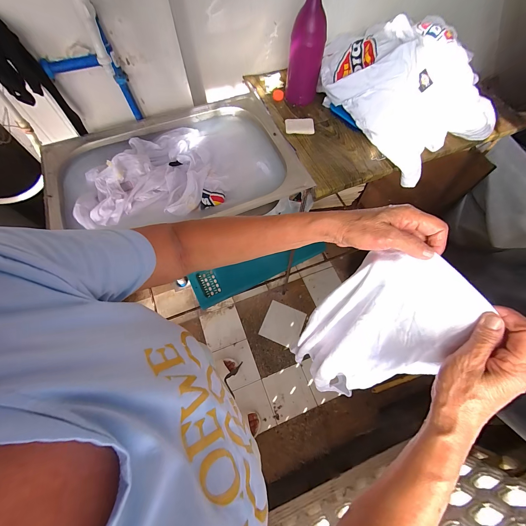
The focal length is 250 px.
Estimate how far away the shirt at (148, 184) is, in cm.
61.7
